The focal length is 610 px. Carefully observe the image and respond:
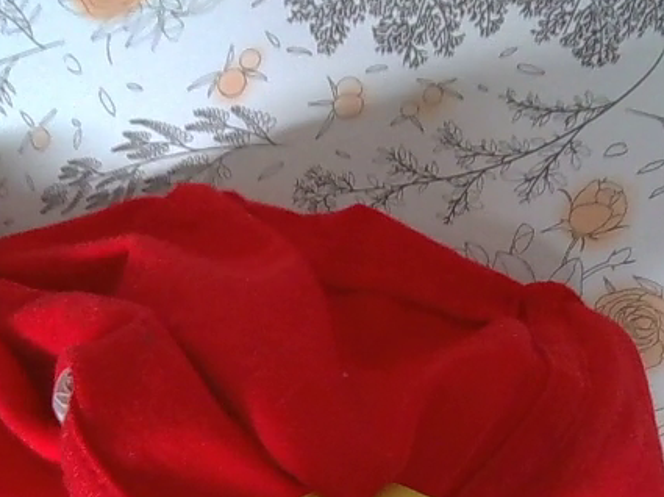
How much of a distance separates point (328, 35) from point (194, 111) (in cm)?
5.9

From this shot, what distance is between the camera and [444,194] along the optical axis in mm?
209

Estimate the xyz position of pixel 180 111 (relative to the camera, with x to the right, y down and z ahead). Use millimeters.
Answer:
(-59, -53, 243)

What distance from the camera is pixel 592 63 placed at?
0.651 feet

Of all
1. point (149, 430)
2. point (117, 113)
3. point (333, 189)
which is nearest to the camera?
point (149, 430)

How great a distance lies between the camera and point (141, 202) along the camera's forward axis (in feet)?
0.684

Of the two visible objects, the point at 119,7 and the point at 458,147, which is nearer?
the point at 458,147

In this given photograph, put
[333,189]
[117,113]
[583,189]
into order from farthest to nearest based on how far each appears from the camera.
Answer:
[117,113] → [333,189] → [583,189]

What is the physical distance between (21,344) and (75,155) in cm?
11.1

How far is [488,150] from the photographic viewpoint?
0.206 metres

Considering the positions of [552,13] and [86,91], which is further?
[86,91]

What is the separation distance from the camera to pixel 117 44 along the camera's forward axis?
0.254 metres

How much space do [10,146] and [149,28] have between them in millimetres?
80

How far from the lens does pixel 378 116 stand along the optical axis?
218 mm

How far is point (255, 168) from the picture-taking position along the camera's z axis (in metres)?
0.231

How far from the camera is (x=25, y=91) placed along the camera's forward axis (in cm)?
26.6

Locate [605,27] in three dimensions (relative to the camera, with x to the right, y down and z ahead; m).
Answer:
(0.089, -0.072, 0.198)

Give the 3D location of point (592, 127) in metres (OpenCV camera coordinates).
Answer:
(0.085, -0.039, 0.197)

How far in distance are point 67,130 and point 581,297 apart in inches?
8.29

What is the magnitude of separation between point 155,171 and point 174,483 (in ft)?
0.530

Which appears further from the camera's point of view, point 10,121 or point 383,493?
point 10,121

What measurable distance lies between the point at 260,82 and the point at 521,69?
0.311 ft

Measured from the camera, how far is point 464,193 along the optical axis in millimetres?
207
